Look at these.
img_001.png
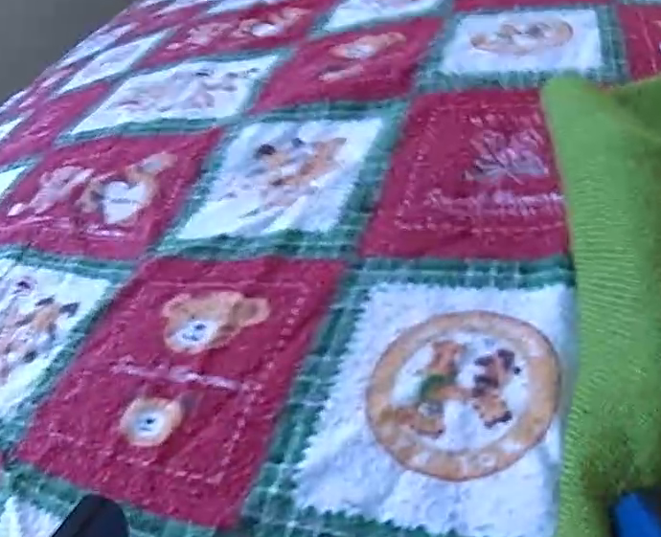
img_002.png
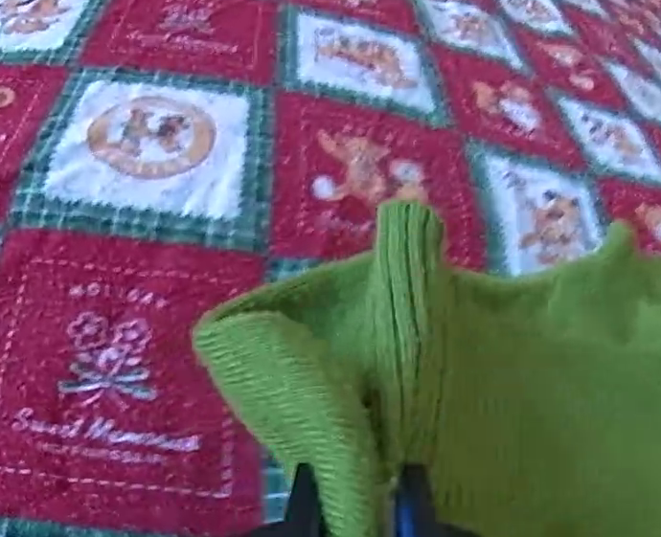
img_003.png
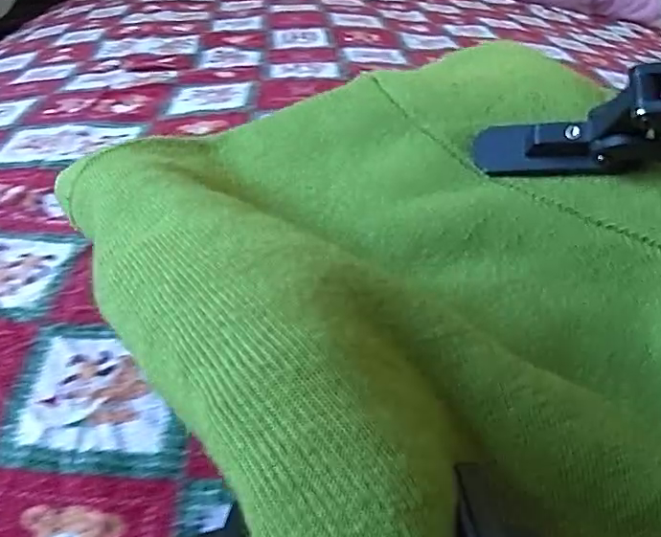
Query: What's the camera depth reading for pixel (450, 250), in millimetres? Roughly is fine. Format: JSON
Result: {"answer_mm": 180}
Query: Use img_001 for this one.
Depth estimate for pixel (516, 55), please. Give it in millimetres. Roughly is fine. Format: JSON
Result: {"answer_mm": 249}
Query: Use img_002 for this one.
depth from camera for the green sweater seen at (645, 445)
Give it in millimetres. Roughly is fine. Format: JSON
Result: {"answer_mm": 183}
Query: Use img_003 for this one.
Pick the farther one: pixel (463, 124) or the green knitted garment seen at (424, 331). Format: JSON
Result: {"answer": "pixel (463, 124)"}
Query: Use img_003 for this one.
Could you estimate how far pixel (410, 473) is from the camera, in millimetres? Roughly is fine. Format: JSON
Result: {"answer_mm": 96}
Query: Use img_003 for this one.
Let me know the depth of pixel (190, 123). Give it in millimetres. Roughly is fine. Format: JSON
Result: {"answer_mm": 495}
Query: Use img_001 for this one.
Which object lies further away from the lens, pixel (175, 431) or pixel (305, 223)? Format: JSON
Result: {"answer": "pixel (305, 223)"}
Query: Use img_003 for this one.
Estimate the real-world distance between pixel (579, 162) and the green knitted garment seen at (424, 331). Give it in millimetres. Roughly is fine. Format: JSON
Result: {"answer_mm": 96}
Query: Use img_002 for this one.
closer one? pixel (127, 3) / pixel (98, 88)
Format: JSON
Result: {"answer": "pixel (98, 88)"}
